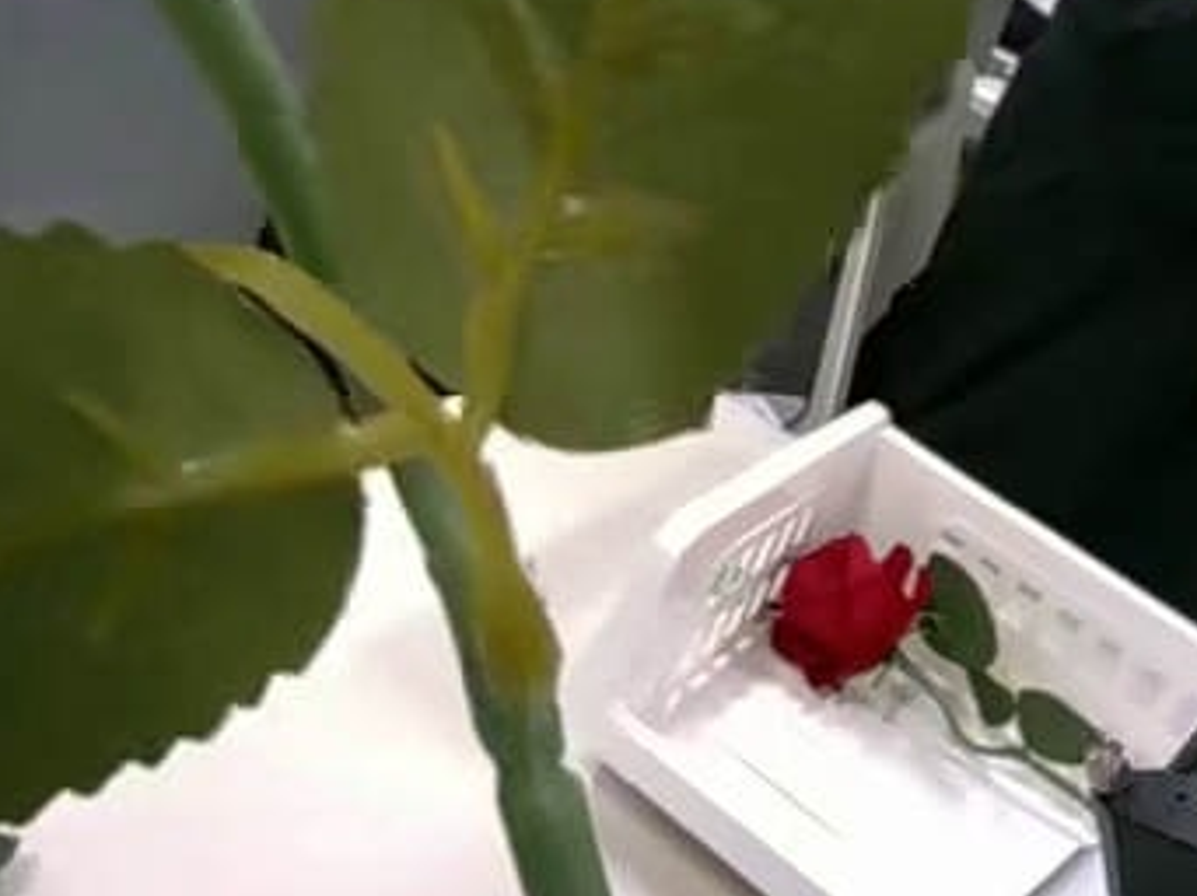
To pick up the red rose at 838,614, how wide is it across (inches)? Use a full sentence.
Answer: The red rose at 838,614 measures 3.5 in across.
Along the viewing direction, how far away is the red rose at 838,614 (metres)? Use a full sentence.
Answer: Along the camera's viewing axis, the red rose at 838,614 is 0.709 m out.
